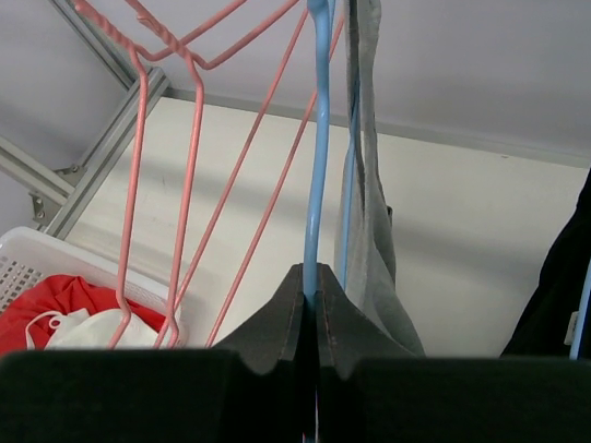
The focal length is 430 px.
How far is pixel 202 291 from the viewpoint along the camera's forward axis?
634 mm

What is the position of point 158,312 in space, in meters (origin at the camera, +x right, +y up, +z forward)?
(-0.188, -0.126, 0.594)

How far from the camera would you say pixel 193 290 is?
2.095 feet

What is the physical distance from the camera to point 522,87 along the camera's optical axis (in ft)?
1.736

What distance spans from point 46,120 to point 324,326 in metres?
0.853

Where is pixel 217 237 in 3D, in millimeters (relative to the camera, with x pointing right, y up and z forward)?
(-121, -25, 671)

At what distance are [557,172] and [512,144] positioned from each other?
0.248 feet

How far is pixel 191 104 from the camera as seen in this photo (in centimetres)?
83.3

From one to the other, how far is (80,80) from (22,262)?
0.364 metres

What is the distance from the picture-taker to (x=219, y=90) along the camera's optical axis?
82.2 cm

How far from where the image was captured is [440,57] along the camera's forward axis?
0.541 metres

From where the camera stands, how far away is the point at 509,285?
0.520 meters

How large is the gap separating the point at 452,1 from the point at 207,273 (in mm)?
482

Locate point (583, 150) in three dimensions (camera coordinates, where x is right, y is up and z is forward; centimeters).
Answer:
(40.2, 10.0, 57.3)

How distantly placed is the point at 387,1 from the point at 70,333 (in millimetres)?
557

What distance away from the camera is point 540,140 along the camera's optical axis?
1.941 ft

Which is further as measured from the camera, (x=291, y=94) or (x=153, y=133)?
(x=153, y=133)

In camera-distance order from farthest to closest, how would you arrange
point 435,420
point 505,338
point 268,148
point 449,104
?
point 268,148 > point 449,104 > point 505,338 > point 435,420

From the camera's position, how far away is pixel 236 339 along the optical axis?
0.084 metres

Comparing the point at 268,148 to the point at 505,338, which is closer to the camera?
the point at 505,338

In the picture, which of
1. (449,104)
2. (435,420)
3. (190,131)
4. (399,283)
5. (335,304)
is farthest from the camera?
(190,131)

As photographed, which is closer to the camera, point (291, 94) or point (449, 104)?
point (449, 104)
